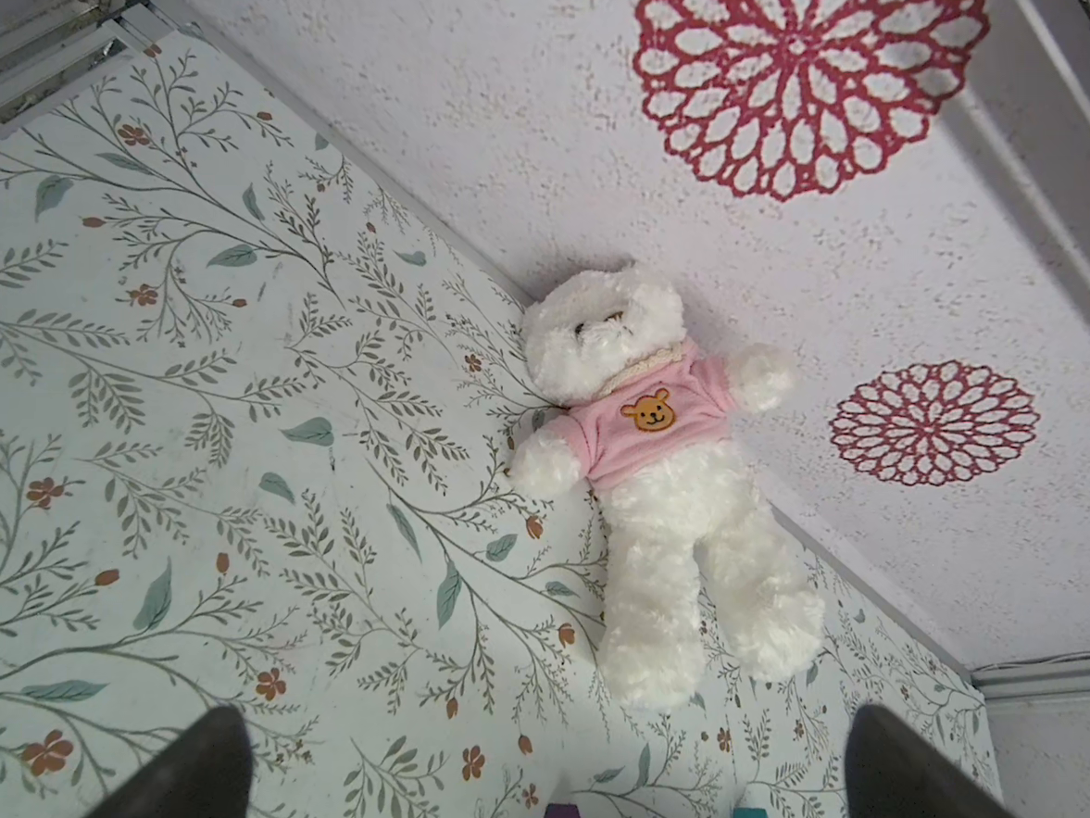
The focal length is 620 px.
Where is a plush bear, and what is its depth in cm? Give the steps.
Position in the image: (640, 438)
Edge pixels: (634, 267), (685, 702)
Span in the image = √((685 - 634)² + (702 - 267)²) = 438 px
Actual span ≈ 29.4 cm
Depth = focal length · actual span / span in the image = 620 · 29.4 / 438 = 41.6 cm
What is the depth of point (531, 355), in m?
0.50
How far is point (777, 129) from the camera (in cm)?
43.3
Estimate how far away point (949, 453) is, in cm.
59.7
